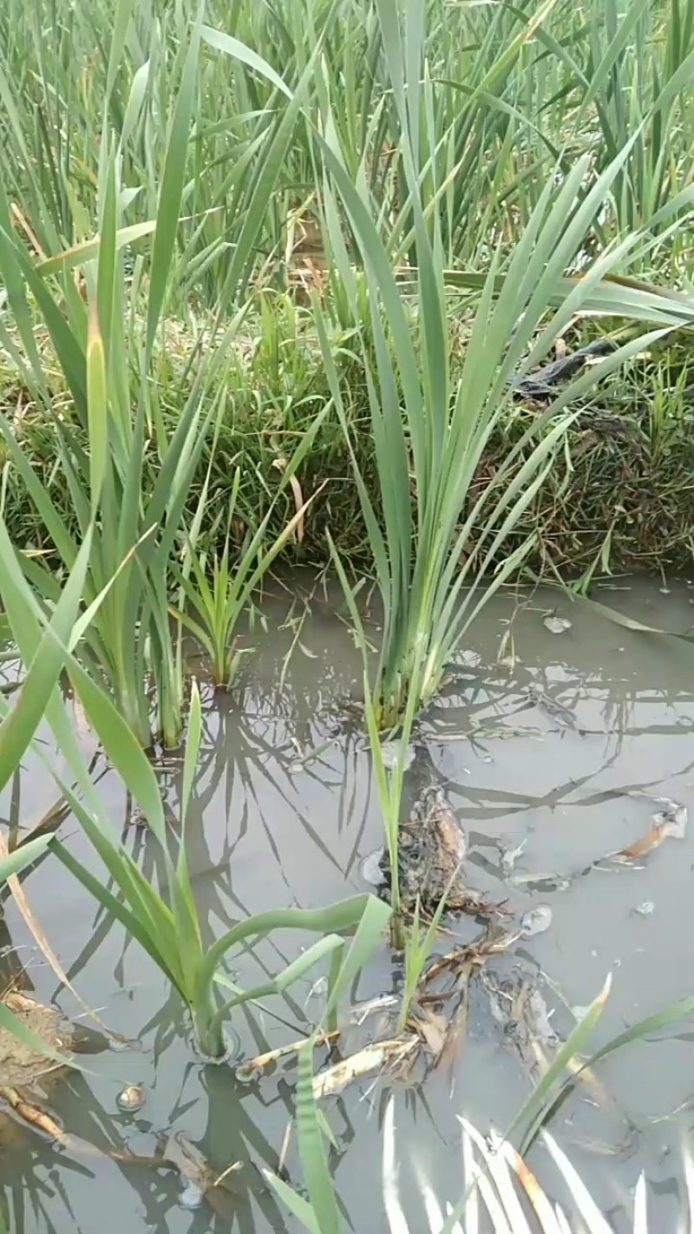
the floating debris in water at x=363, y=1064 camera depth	5 ft.
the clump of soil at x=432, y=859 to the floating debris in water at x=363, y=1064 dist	1 ft.
